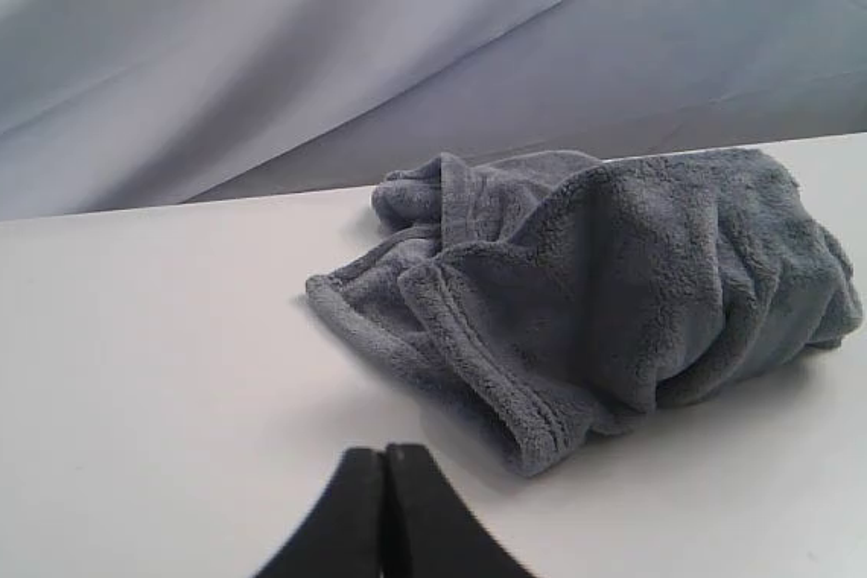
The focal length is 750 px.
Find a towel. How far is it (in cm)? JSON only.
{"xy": [609, 289], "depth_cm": 35.2}
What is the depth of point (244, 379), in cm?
45.8
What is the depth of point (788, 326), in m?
0.361
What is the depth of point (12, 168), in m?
1.101
